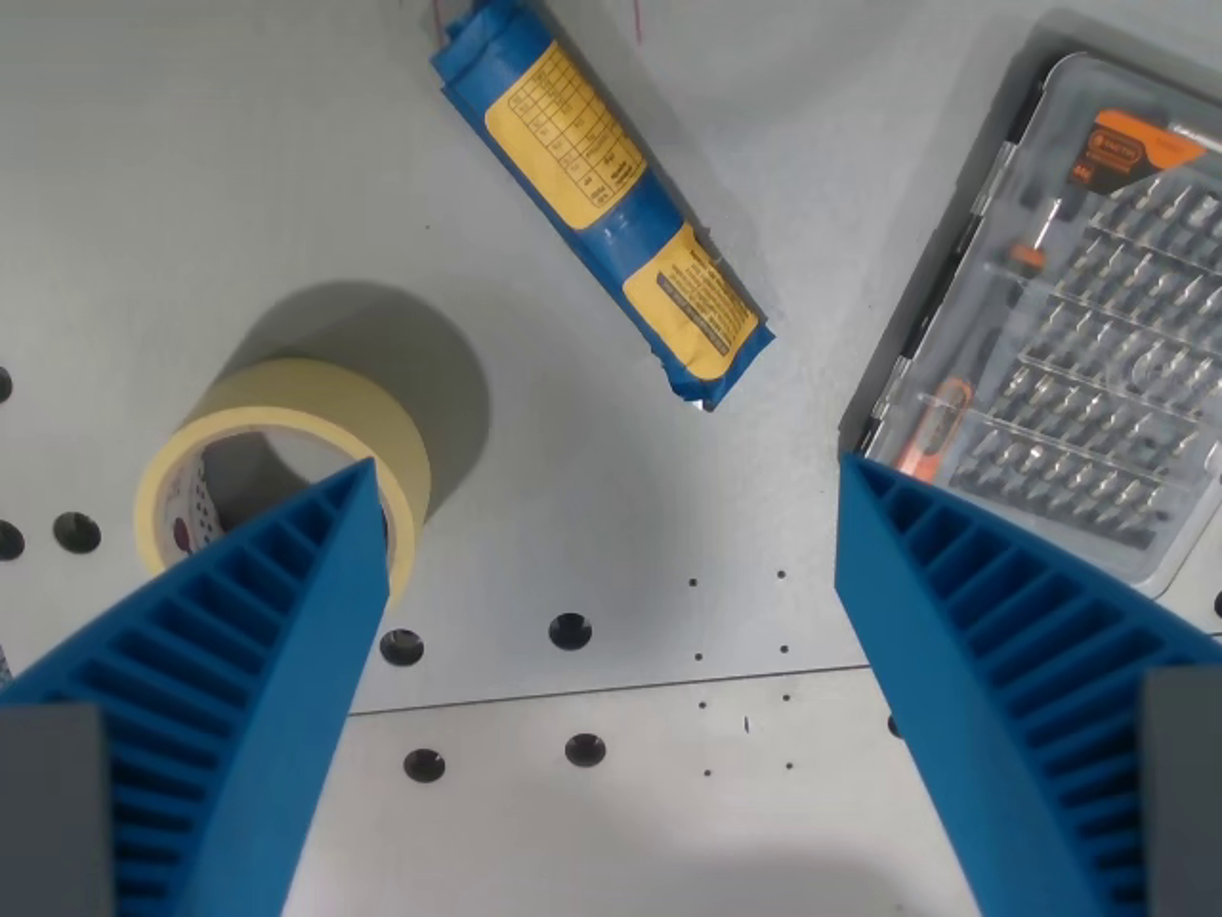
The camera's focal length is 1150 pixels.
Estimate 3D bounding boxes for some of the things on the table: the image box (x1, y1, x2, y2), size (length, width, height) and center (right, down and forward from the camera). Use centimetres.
masking tape roll: [134, 359, 432, 600], [9.6, 6.8, 5.4], [-11.4, 0.3, 41.3] cm

